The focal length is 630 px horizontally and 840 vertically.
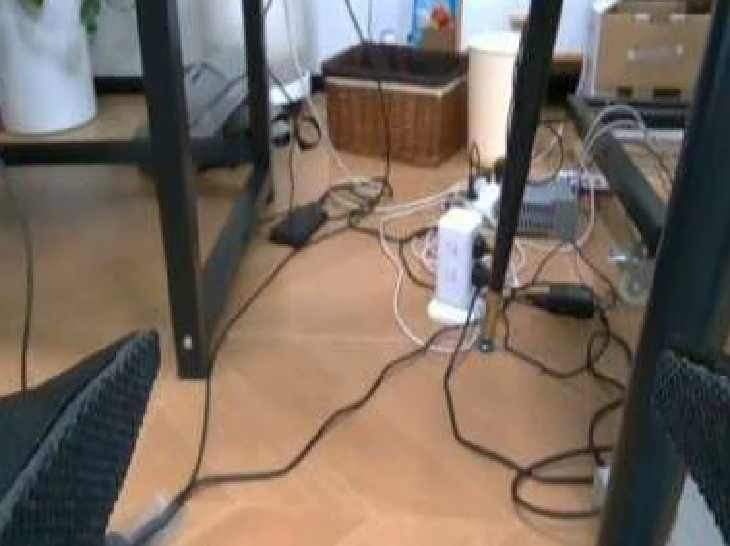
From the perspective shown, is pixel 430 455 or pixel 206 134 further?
pixel 206 134

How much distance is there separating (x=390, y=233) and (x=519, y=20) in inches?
39.40

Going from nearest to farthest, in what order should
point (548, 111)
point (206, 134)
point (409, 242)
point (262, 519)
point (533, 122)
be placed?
point (262, 519) < point (533, 122) < point (409, 242) < point (206, 134) < point (548, 111)

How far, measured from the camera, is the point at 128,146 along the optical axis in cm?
172.8

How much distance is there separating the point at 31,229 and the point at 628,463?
1674 mm

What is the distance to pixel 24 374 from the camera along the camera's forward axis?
1133 mm

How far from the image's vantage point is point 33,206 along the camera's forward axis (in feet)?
5.920

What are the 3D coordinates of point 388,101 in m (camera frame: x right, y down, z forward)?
(0.074, -0.387, 1.964)

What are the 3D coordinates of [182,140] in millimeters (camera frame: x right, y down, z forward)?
(-287, -155, 1005)

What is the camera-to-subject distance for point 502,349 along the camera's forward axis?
3.891ft

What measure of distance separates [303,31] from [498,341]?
5.013 ft

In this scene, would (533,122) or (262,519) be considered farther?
(533,122)

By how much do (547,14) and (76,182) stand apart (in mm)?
1521

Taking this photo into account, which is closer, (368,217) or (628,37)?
(368,217)

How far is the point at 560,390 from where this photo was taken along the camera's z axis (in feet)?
3.569

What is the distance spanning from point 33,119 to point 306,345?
65.00 inches

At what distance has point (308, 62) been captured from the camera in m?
2.663

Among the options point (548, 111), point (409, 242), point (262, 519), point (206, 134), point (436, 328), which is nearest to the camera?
point (262, 519)

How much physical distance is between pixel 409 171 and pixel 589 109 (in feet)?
1.768

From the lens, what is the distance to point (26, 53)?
224.8cm

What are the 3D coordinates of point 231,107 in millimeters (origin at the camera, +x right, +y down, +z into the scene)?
(-417, -384, 2004)

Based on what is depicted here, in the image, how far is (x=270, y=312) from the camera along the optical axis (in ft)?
4.267

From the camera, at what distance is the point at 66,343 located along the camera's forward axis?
1.227 meters
